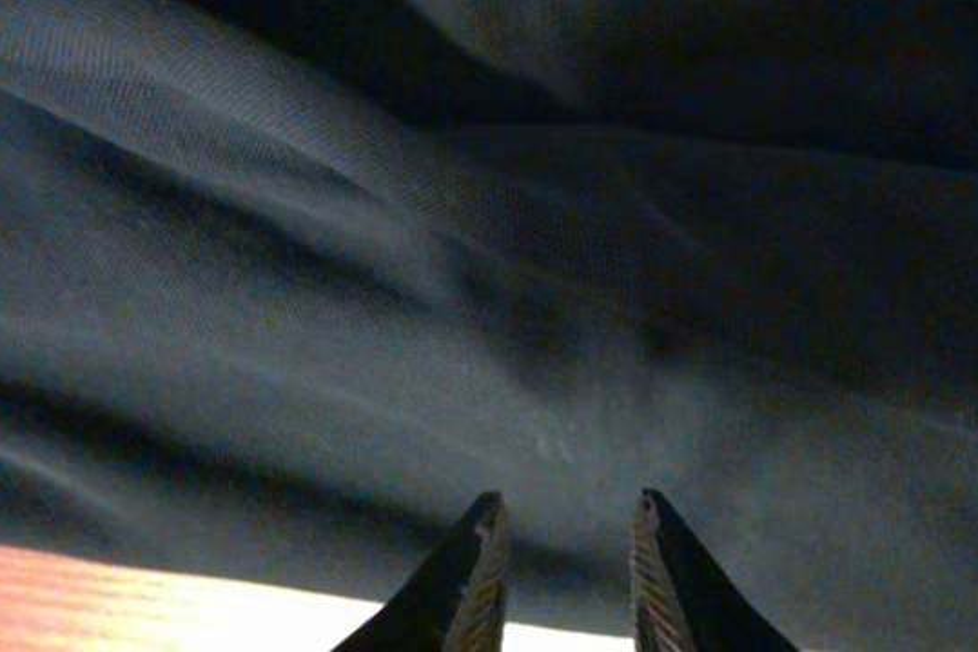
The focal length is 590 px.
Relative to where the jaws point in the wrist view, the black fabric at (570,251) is 3.7 centimetres up.
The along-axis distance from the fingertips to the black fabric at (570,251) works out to 3.6 centimetres.
